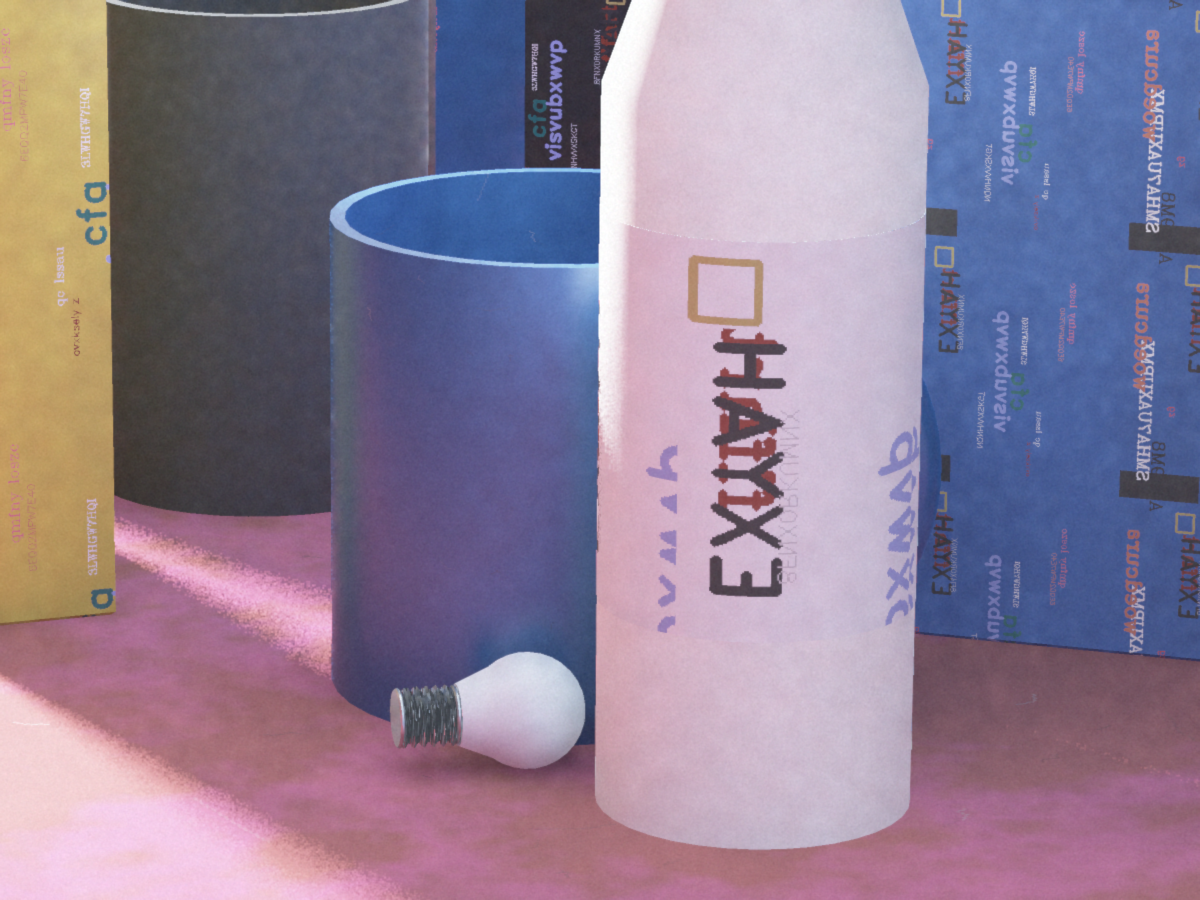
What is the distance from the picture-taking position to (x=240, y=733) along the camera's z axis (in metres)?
1.009

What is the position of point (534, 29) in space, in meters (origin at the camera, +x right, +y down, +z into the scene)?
(-0.016, -0.104, 1.272)

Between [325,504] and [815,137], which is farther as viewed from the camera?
[325,504]

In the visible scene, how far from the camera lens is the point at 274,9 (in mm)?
1205

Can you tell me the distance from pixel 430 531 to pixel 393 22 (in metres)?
0.185

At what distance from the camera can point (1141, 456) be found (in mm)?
1052

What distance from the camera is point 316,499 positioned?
3.809 feet

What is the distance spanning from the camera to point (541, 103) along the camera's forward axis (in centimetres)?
127.6

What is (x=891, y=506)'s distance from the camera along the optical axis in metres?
0.941

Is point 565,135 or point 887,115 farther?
point 565,135

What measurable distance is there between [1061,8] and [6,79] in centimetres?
21.5

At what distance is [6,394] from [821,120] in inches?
8.96

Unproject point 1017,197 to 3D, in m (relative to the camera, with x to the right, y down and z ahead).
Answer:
(0.085, -0.052, 1.046)

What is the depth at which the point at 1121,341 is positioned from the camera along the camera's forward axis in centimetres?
104.7

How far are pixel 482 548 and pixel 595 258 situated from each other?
3.78 inches

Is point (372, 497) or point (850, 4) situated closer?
point (850, 4)

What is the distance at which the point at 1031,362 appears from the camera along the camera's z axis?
41.50 inches
